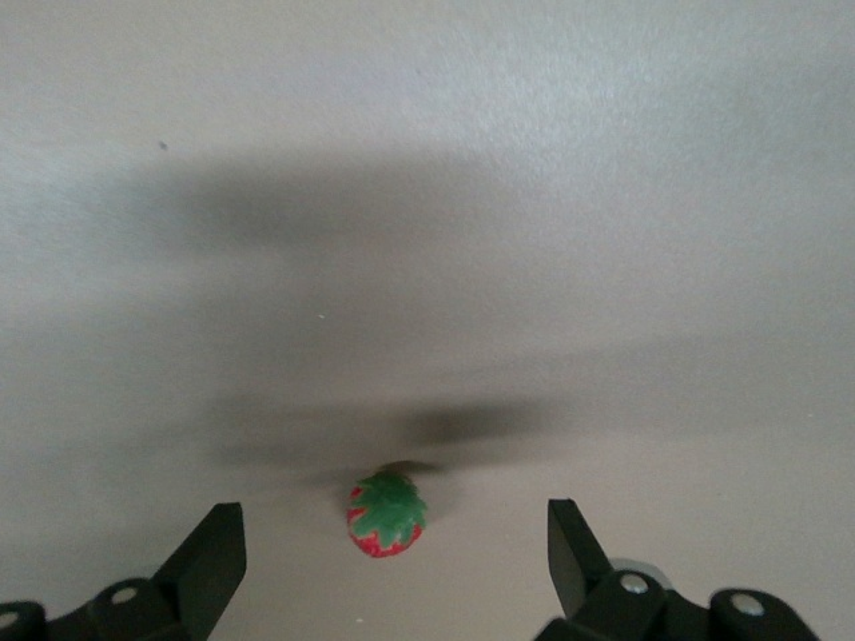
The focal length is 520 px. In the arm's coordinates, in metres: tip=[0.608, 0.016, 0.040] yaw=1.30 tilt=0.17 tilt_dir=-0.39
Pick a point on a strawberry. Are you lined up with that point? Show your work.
Strawberry: at (388, 508)
Where the gripper would land: (404, 439)
Gap right in the image ≈ -0.007 m
Gap up in the image ≈ -0.017 m
Image right, in the arm's axes = (cos(yaw), sin(yaw)) = (cos(1.30), sin(1.30)) = (0.267, 0.964)
Image up, in the arm's axes = (-sin(yaw), cos(yaw)) = (-0.964, 0.267)
Move = gap right * image right + gap up * image up = -0.007 * (0.267, 0.964) + (-0.017) * (-0.964, 0.267) = (0.015, -0.011) m
Target = tip + move = (0.608, 0.016) + (0.015, -0.011) = (0.623, 0.005) m
Distance to move = sqrt(0.015^2 + (-0.011)^2) = 0.019 m
Lined up (within 0.02 m)? 0.019 < 0.02, so yes
